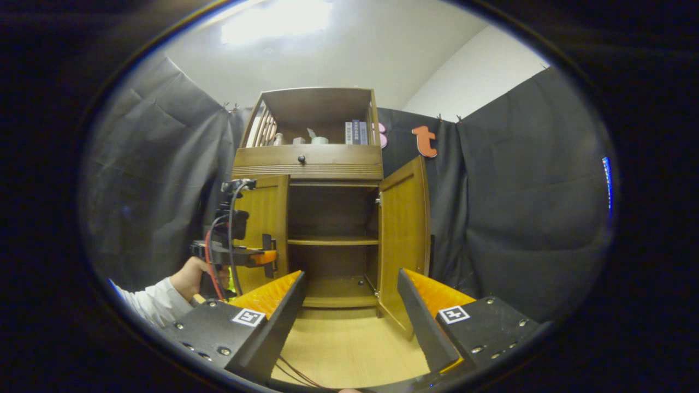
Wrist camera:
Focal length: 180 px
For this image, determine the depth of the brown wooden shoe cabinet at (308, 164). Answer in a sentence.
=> Along the camera's viewing axis, the brown wooden shoe cabinet at (308, 164) is 57.9 cm out.
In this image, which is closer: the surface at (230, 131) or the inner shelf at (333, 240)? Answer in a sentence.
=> The surface at (230, 131) and the inner shelf at (333, 240) differ in depth, and the closer of them is the inner shelf at (333, 240).
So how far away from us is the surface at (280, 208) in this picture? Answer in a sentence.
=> The camera sees the surface at (280, 208) at a depth of 38.0 cm.
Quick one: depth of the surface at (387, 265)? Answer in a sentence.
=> The distance from the camera to the surface at (387, 265) is 52.1 cm.
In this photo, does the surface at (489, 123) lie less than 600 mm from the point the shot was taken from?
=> Nope
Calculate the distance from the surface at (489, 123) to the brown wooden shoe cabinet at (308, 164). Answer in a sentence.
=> From the surface at (489, 123) to the brown wooden shoe cabinet at (308, 164) it is 132.9 cm.
